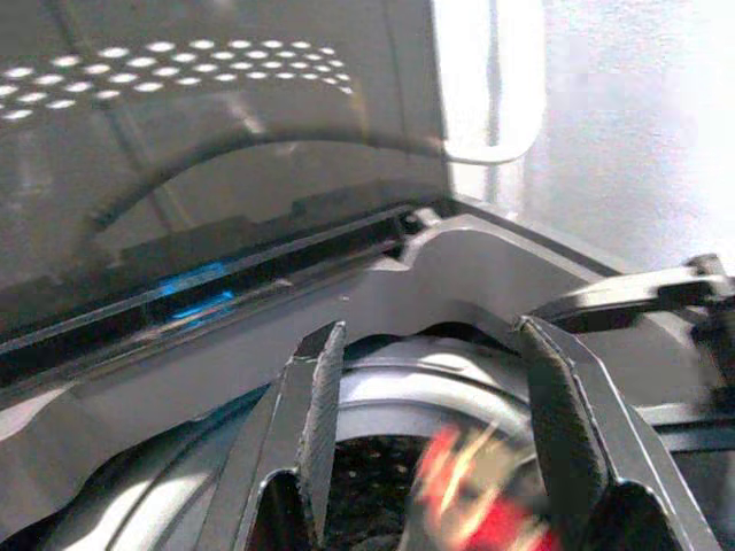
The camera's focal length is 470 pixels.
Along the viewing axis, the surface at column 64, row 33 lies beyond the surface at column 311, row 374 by 16.3 cm.
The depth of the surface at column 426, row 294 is 39.6 cm.
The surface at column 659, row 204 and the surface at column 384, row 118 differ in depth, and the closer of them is the surface at column 384, row 118.
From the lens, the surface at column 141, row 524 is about 34.3 cm away.
